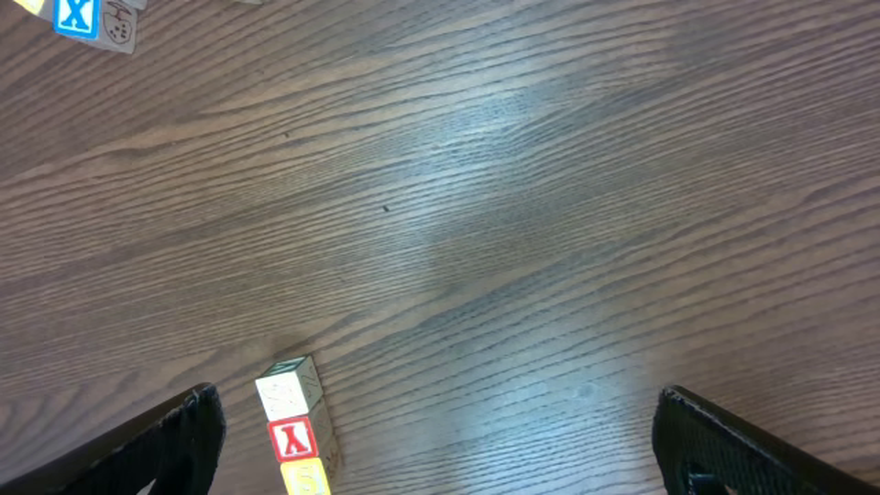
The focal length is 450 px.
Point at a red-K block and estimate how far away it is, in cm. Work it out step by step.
Location: (292, 432)
Endpoints: (288, 420), (298, 458)
Size in the image = √((298 - 288)² + (458 - 420)²) = 39 px
True size ≈ 2.7 cm
Distance from the camera = focal length · true size / size in the image = 450 · 2.7 / 39 = 31.2 cm
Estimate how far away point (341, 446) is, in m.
0.327
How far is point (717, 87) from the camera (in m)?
0.270
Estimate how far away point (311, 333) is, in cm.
31.7
